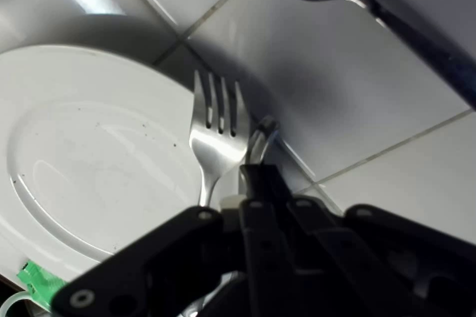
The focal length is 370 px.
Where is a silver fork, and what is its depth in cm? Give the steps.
Position in the image: (217, 138)
Opposite edges: (190, 137), (247, 142)
Size in the image = sqrt((247 - 190)**2 + (142 - 137)**2) = 57 px
True size ~ 2.6 cm
Distance = focal length * true size / size in the image = 370 * 2.6 / 57 = 16.9 cm
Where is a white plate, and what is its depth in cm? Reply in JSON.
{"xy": [77, 164], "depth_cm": 23.0}
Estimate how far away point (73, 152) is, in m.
0.23
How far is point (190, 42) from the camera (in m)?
0.18
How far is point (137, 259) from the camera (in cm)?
9.8
